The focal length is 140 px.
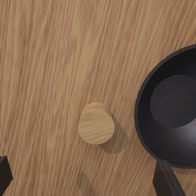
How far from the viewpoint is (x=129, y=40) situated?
0.152 metres

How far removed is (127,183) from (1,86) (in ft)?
0.643

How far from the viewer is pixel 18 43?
0.152 metres

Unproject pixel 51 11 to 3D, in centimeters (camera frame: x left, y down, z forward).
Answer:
(4.6, -8.7, 14.5)

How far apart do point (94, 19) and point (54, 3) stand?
0.042 meters

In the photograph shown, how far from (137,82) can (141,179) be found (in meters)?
0.130

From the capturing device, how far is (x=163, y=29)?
15.1 cm

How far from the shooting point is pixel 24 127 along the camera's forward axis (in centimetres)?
17.2

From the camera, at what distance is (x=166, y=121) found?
0.168 meters

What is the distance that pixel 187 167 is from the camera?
0.460ft

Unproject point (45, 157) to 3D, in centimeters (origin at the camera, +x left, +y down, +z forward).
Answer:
(6.6, 7.4, 18.0)

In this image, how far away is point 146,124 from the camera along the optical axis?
15.7 cm

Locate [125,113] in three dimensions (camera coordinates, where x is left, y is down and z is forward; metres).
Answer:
(-0.032, 0.018, 0.170)

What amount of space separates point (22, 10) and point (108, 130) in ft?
0.477

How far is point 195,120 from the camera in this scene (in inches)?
6.56

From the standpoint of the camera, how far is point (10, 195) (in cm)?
19.1

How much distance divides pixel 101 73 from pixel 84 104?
0.040m
